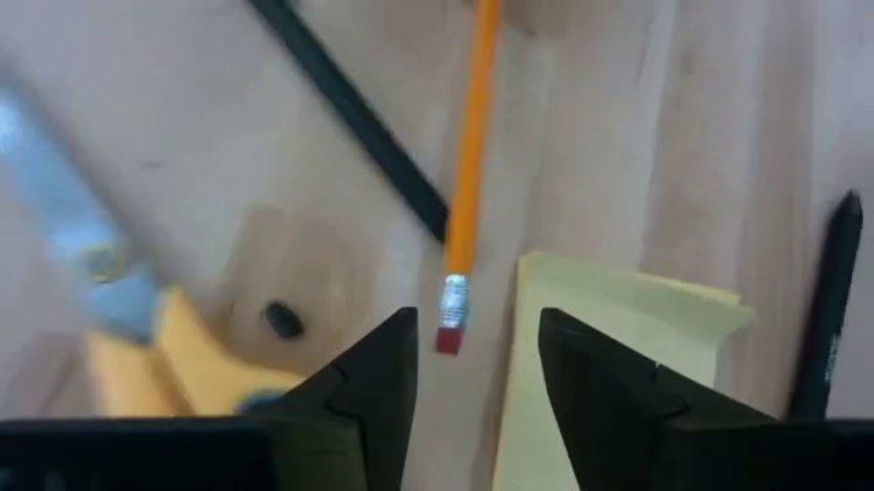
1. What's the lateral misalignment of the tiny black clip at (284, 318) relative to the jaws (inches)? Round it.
left by 2 inches
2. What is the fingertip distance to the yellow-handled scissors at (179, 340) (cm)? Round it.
8 centimeters
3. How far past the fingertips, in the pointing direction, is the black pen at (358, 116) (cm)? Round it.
5 centimeters
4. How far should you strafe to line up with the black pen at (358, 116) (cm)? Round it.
left by 4 centimeters
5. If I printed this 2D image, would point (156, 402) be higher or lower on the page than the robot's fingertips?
lower
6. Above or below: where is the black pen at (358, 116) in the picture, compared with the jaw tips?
above
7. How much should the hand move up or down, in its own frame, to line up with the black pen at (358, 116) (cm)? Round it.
up by 5 centimeters
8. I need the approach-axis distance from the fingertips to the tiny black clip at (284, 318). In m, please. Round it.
0.02 meters
